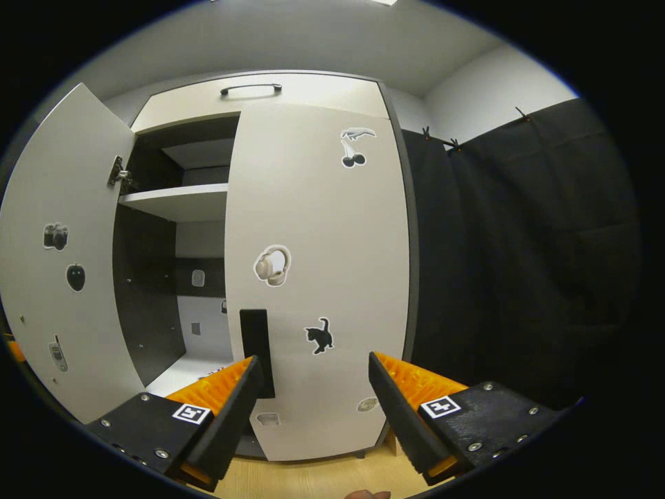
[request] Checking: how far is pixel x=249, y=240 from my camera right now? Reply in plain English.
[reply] Approximately 247 millimeters.
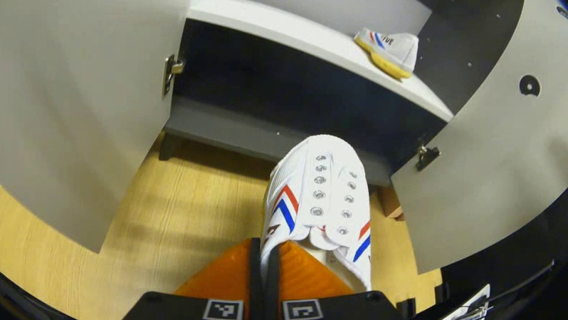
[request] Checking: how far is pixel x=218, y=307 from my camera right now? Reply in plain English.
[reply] Approximately 52 millimeters.
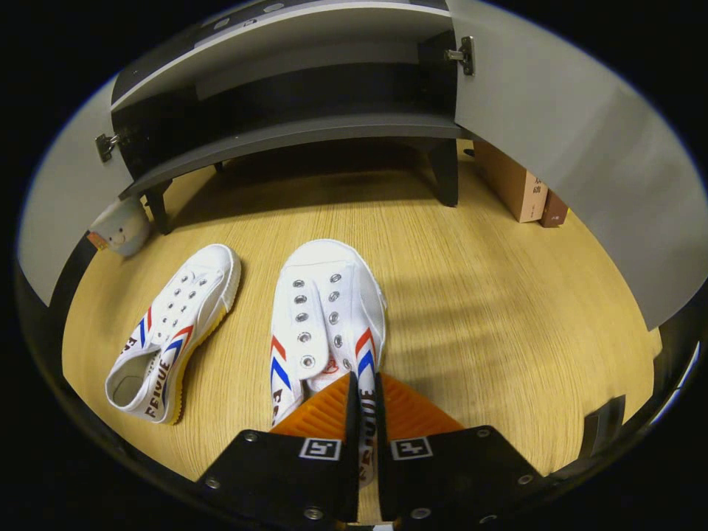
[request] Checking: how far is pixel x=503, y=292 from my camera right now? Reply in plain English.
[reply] Approximately 198 millimeters.
